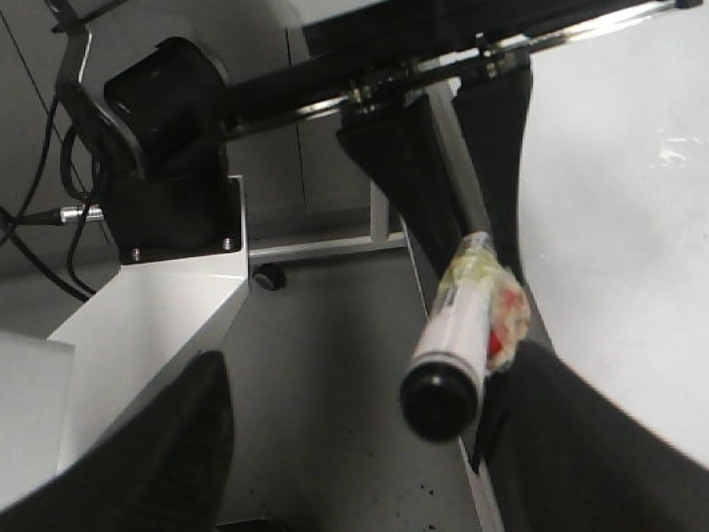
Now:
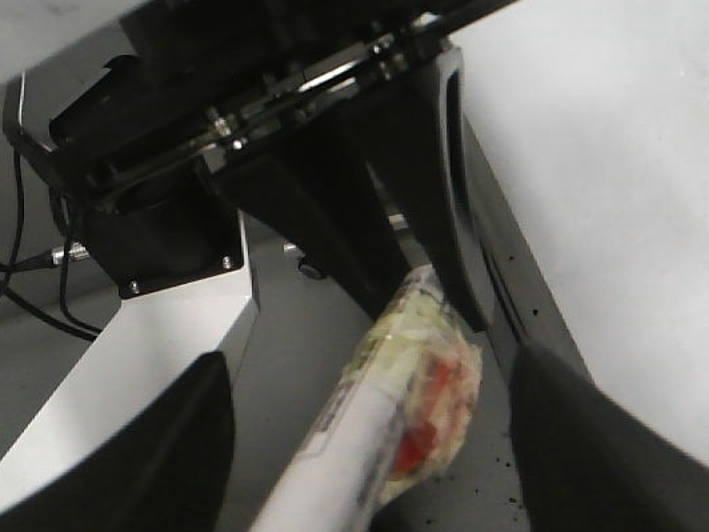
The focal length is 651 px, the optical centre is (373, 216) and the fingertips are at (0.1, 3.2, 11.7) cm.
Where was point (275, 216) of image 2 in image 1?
[377, 170]
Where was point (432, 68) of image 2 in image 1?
[529, 73]
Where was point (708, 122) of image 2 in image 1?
[684, 169]
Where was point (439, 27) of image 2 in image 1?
[528, 46]
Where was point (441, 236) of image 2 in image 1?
[507, 206]
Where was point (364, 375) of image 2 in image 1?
[464, 283]
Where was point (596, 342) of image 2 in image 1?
[571, 341]
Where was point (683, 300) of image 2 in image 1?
[649, 311]
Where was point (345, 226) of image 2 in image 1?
[429, 185]
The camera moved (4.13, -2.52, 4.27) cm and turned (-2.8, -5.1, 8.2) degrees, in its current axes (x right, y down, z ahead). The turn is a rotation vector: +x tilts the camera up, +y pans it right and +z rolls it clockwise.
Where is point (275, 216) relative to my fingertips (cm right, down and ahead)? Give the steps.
Same point in image 1: (377, 170)
Lens distortion: small
Corrected for the turn = (377, 170) rotated by (2.8, 5.1, -8.2) degrees = (426, 133)
Shift in x = 426 - 275 = 151 px
Pixels from centre = 426 - 373 = 53 px
Depth = (focal length · move right - pixels from centre · move ahead) / shift = (651 · 4.13 - 53 · 4.27) / 151 = (2688.63 - 226.31) / 151 = 2462.32 / 151 = 16.3 cm
Right of the camera = (x - centre x) · depth / focal length = (275 - 373) · 16.3 / 651 = -2.5 cm
Down from the camera = (y - centre y) · depth / focal length = (216 - 216) · 16.3 / 651 = 0.0 cm
From the fingertips = (right, down, depth) - fingertips = (-2.5, 0.0, 16.3) - (0.1, 3.2, 11.7) = (-2.6, -3.2, 4.6) cm
Between the fingers? no
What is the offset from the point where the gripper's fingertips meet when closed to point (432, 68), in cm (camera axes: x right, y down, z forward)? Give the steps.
Same point in image 1: (529, 73)
Lens distortion: small
Corrected for the turn = (529, 73) rotated by (2.8, 5.1, -8.2) degrees = (569, 9)
Shift in x = 569 - 432 = 137 px
Pixels from centre = 569 - 373 = 196 px
Depth = (focal length · move right - pixels from centre · move ahead) / shift = (651 · 4.13 - 196 · 4.27) / 137 = (2688.63 - 836.92) / 137 = 1851.71 / 137 = 13.5 cm
Right of the camera = (x - centre x) · depth / focal length = (432 - 373) · 13.5 / 651 = 1.2 cm
Down from the camera = (y - centre y) · depth / focal length = (68 - 216) · 13.5 / 651 = -3.1 cm
From the fingertips = (right, down, depth) - fingertips = (1.2, -3.1, 13.5) - (0.1, 3.2, 11.7) = (1.1, -6.3, 1.8) cm
Between the fingers? no
